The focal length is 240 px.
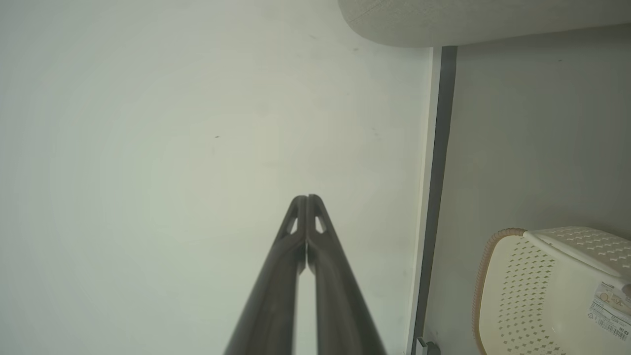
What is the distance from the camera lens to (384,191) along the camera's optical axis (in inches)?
26.33

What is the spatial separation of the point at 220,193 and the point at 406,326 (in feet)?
2.657

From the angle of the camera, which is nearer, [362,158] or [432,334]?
[362,158]

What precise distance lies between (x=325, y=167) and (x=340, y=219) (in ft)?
0.513

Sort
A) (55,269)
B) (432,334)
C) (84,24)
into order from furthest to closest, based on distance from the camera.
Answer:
(432,334) → (55,269) → (84,24)

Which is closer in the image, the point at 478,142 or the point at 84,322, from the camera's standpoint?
the point at 478,142

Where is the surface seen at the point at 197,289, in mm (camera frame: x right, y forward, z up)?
(-332, 669, -262)

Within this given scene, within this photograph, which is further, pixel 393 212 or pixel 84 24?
pixel 393 212

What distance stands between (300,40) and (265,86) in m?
0.117

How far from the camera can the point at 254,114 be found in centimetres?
53.5

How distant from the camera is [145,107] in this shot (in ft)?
1.602

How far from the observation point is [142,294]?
0.639m

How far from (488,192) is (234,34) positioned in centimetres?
61.8

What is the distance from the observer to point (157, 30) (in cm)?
44.6

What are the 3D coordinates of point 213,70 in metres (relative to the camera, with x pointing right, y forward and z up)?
(-0.210, 0.489, 0.258)

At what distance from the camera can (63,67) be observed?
43.3cm

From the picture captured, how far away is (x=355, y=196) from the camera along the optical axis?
0.657 metres

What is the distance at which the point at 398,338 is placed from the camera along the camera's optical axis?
0.907m

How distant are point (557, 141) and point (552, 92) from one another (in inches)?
3.07

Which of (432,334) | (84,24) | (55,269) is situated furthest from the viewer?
(432,334)

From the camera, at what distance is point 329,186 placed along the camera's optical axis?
631 mm

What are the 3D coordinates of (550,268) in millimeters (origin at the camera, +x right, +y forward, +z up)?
(408, 404, -126)

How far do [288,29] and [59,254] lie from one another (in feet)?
2.447
